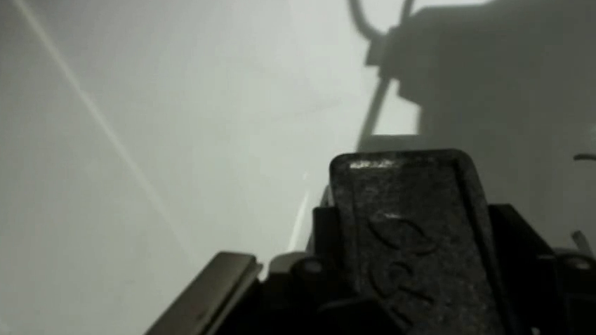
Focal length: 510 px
In terms of distance to the camera, which is greater: point (100, 182) or the dark block at (419, 253)?
A: the dark block at (419, 253)
B: point (100, 182)
B
depth from camera for point (109, 92)
A: 69.6 centimeters
B: 49.0 centimeters
B
Depth reading at point (197, 185)?
A: 39.0 centimeters
B: 60.6 centimeters
A
which one closer to camera, point (322, 104) or point (147, 124)?
A: point (322, 104)
B: point (147, 124)
A
Who is nearer to the camera, point (454, 183) or point (262, 6)?
A: point (262, 6)
B: point (454, 183)
B
